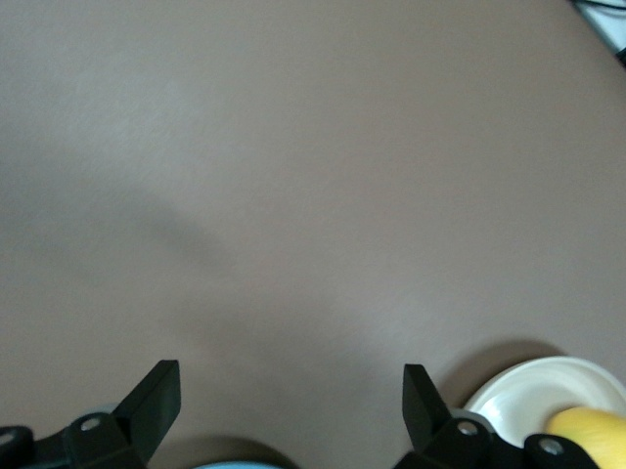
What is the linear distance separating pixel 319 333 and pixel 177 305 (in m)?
0.107

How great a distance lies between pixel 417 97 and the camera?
12.12 inches

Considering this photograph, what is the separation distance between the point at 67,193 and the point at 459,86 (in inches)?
12.17

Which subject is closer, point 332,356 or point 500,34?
point 332,356

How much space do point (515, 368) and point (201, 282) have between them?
0.263 metres

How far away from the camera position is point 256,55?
277 mm

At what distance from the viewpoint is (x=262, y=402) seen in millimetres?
285

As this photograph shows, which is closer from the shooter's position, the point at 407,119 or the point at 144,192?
the point at 144,192

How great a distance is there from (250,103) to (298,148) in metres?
0.047

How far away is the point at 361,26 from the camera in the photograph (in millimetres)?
295

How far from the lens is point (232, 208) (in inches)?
10.87

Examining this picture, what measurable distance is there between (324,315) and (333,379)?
5.2 cm

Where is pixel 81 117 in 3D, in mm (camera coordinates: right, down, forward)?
(-157, -81, 252)

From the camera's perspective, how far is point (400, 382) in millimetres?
310

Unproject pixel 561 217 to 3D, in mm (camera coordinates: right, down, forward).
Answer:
(225, -20, 344)

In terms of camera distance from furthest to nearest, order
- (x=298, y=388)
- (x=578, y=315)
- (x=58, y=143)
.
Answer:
(x=578, y=315), (x=298, y=388), (x=58, y=143)

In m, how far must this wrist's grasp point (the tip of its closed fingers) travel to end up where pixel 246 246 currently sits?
0.134

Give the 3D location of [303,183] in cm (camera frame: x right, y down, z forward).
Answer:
(-0.9, -4.2, 28.8)

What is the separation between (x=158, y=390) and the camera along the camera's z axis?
12.9 centimetres

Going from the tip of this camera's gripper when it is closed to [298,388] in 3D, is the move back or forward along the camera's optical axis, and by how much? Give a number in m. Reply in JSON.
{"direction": "forward", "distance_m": 0.127}

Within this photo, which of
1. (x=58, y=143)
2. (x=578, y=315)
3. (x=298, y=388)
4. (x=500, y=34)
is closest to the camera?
(x=58, y=143)

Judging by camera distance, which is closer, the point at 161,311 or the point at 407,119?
the point at 161,311

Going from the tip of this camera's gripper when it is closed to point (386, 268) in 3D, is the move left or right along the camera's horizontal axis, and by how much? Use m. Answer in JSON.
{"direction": "right", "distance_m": 0.067}

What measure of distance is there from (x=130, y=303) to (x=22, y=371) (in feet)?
0.259

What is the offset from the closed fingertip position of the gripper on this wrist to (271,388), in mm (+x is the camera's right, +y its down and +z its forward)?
(-23, 51, 122)

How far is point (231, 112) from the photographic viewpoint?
27.4 centimetres

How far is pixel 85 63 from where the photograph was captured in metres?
0.251
